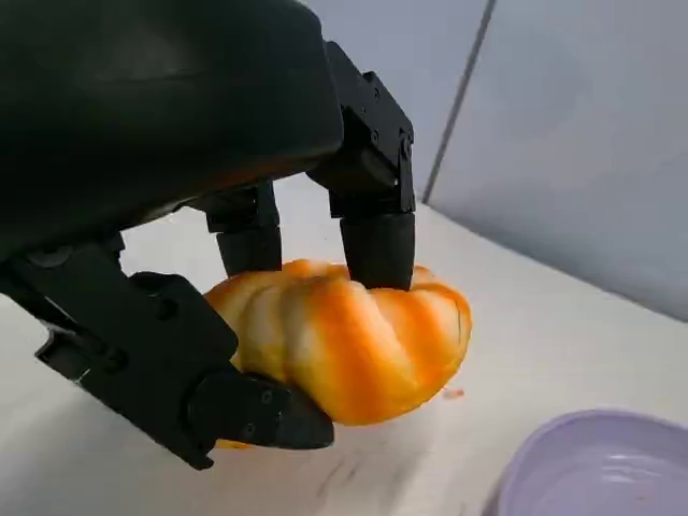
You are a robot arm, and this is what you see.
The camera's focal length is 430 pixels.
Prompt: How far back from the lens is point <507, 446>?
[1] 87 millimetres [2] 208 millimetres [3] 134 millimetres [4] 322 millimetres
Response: 2

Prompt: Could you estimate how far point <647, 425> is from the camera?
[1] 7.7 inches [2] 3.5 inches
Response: 1

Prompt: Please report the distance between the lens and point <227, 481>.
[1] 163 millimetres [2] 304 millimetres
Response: 1

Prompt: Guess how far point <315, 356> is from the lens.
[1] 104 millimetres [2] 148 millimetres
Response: 1

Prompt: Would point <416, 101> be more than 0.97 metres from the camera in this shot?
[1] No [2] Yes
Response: 1

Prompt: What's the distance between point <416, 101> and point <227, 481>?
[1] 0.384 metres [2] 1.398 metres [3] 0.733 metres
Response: 1

